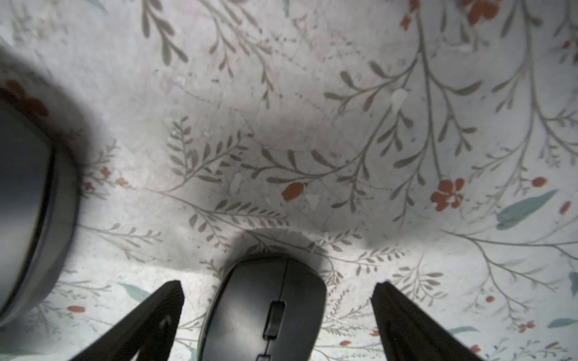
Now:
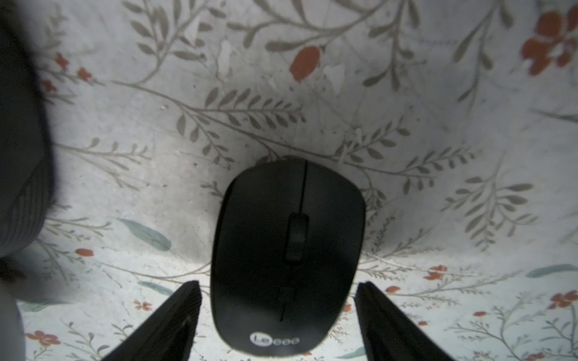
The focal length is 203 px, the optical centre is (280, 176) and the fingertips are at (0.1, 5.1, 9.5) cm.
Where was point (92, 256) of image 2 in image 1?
[83, 312]
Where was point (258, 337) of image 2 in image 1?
out of view
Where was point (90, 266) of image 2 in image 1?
[78, 321]
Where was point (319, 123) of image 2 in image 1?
[299, 227]
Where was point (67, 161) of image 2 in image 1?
[86, 237]
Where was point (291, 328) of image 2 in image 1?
out of view
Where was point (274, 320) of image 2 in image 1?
out of view
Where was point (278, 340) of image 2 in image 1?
out of view
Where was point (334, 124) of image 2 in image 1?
[309, 228]
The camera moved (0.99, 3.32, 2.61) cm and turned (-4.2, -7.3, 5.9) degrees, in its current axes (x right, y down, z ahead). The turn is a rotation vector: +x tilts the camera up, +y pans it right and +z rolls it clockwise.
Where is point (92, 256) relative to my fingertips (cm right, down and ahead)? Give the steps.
In image 1: (83, 312)
Lens distortion: small
Without the rotation = (83, 312) rotated by (4.2, 7.3, -5.9) degrees = (147, 295)
Shift in x = 147 - 92 = 55 px
Pixels from centre = 147 - 280 = -133 px
Depth = (focal length * move right - pixels from centre * move ahead) / shift = (203 * 0.99 - (-133) * 2.61) / 55 = (200.97 - (-347.13)) / 55 = 548.1 / 55 = 10.0 cm
Right of the camera ≈ -9.2 cm
Down from the camera ≈ 3.7 cm
From the fingertips = (right, down, depth) - fingertips = (-9.2, 3.7, 10.0) - (0.1, 5.1, 9.5) = (-9.3, -1.4, 0.5) cm
Between the fingers? no
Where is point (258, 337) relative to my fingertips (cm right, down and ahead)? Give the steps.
In image 1: out of view, so can't triangulate
Estimated depth ≈ 8.8 cm
Right of the camera ≈ -0.9 cm
Down from the camera ≈ 6.5 cm
From the fingertips = (right, down, depth) - fingertips = (-0.9, 6.5, 8.8) - (0.1, 5.1, 9.5) = (-1.0, 1.4, -0.7) cm
Between the fingers? maybe
